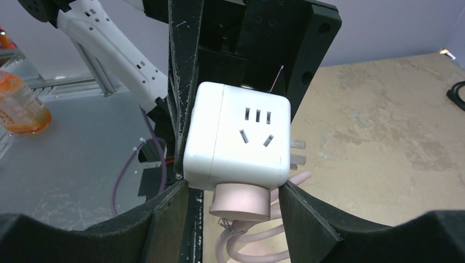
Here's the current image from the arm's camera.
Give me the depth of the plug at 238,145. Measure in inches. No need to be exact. 5 inches
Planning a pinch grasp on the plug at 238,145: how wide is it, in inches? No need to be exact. 2 inches
